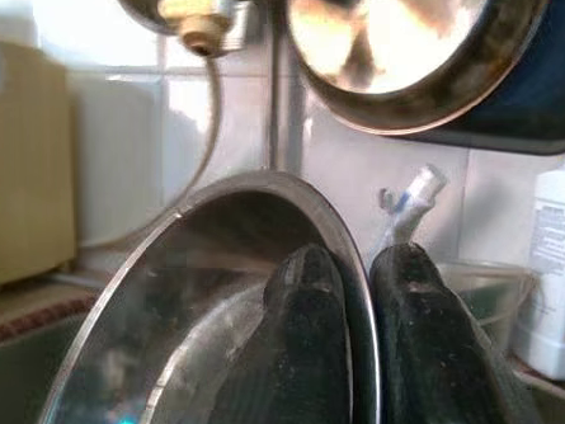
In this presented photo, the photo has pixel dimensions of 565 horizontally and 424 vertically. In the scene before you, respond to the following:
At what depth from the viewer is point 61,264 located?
26.88 inches

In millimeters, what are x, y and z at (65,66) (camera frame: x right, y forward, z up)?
(-287, 702, 191)

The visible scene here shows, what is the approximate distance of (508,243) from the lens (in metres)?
0.527

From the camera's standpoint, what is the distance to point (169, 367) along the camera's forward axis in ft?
0.628

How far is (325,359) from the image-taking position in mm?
64

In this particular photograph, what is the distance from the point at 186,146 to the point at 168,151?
2.6cm

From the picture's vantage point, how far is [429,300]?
74 mm

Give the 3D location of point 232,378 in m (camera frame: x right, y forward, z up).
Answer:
(-0.006, 0.065, -0.021)

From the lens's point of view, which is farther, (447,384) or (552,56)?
(552,56)

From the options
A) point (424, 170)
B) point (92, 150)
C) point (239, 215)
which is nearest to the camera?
point (239, 215)

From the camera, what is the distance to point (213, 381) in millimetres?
179

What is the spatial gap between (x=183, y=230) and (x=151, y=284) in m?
0.028

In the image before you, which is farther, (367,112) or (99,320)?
(367,112)

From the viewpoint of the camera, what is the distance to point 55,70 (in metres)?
0.632

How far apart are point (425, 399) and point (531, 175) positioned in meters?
0.518

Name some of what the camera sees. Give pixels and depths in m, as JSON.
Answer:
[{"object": "pan", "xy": [417, 32], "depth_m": 0.459}]

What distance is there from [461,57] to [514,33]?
0.167ft

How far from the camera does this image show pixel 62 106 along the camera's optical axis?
2.142 feet
